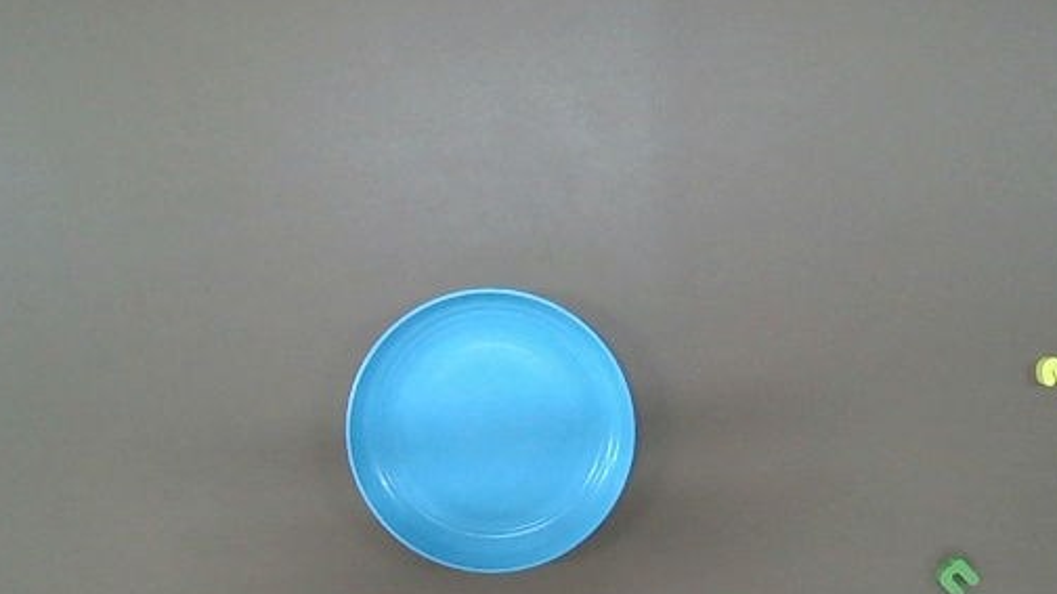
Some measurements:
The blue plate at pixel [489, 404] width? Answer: 20 centimetres
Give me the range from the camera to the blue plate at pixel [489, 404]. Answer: 57 centimetres
